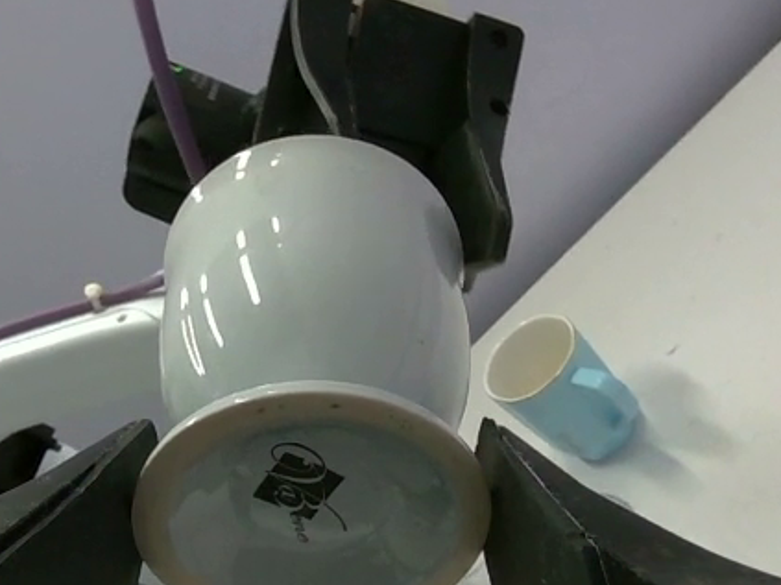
Quick one: is the light blue cup under 90 millimetres wide? (yes/no)
Yes.

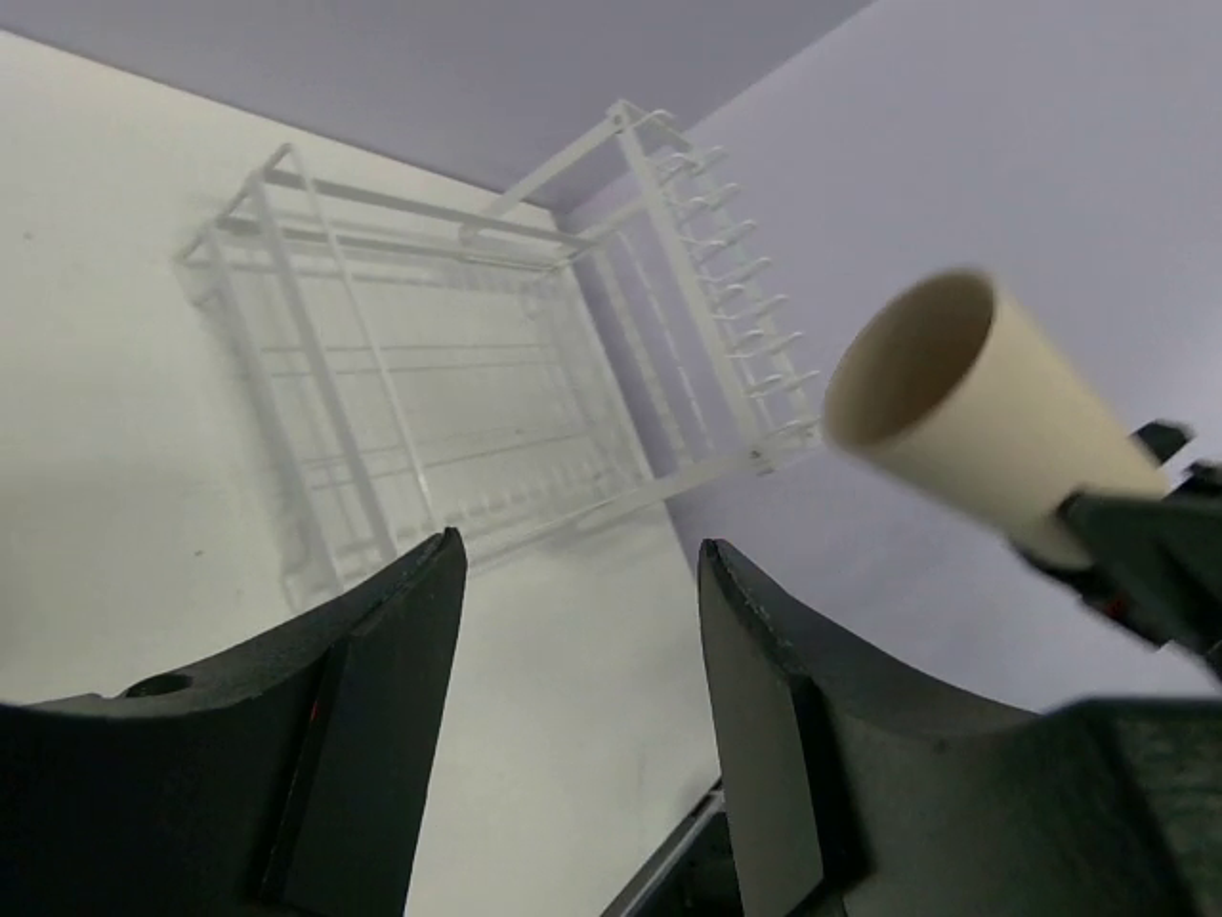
Quick one: is the tan cup under 100 millimetres wide? (yes/no)
Yes.

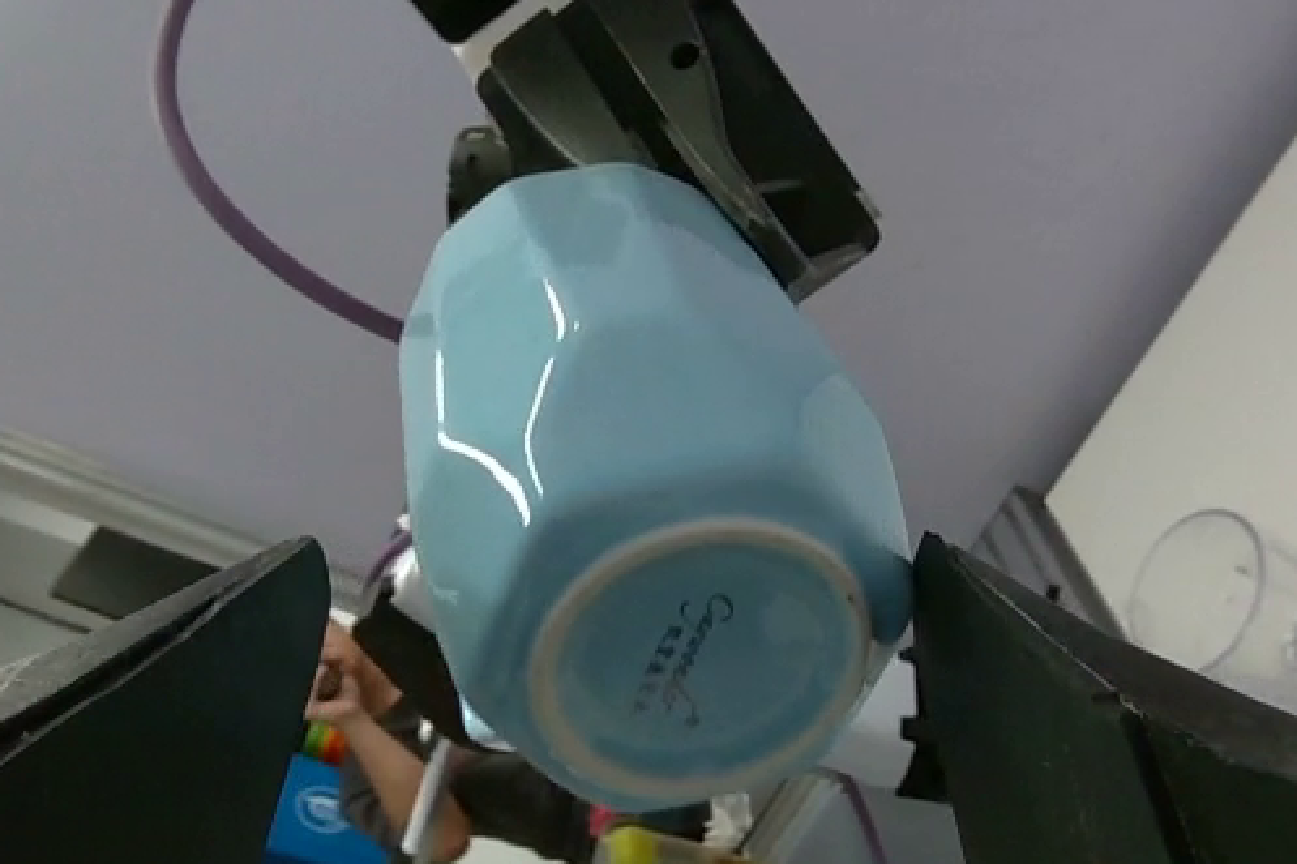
Quick one: is the light blue handled mug under 30 millimetres wide? (yes/no)
No.

